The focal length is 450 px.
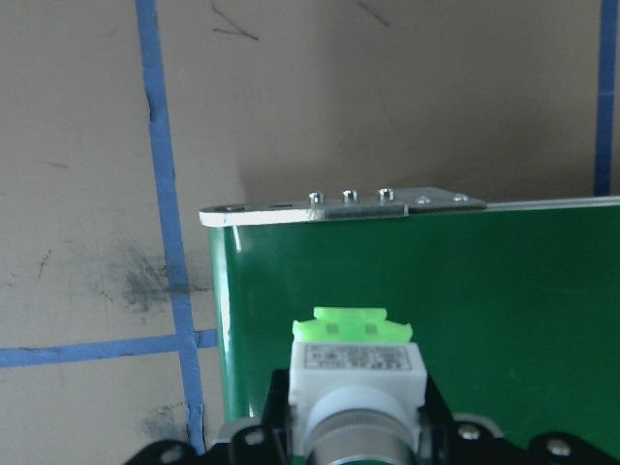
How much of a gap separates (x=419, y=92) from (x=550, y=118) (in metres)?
0.076

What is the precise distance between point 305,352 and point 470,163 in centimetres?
16.6

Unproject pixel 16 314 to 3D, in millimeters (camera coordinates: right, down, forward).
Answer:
(-164, 46, 244)

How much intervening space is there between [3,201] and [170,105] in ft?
0.334

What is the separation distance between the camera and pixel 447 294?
0.625 feet

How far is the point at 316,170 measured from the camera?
24.3 cm

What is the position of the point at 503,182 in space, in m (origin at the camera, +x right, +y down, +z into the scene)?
(0.105, -0.027, 0.251)

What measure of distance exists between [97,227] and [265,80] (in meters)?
0.119

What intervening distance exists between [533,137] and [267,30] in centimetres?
15.5

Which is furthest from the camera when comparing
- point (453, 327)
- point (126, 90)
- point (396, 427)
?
point (126, 90)

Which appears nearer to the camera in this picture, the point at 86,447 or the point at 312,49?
the point at 312,49

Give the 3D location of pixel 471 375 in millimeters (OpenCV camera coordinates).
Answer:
(69, 64, 198)

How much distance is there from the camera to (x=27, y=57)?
223 millimetres

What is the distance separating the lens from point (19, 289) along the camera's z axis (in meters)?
0.242

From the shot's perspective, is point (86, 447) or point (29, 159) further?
point (86, 447)

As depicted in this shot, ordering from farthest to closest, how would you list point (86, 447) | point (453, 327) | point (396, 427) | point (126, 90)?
1. point (86, 447)
2. point (126, 90)
3. point (453, 327)
4. point (396, 427)

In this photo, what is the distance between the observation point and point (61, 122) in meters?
0.229

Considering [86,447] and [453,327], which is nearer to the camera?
[453,327]

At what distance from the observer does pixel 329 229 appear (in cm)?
17.9

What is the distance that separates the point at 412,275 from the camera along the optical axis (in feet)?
0.614

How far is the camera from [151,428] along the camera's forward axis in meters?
0.261

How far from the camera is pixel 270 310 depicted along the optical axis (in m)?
0.184

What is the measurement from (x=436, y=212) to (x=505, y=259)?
0.122 feet
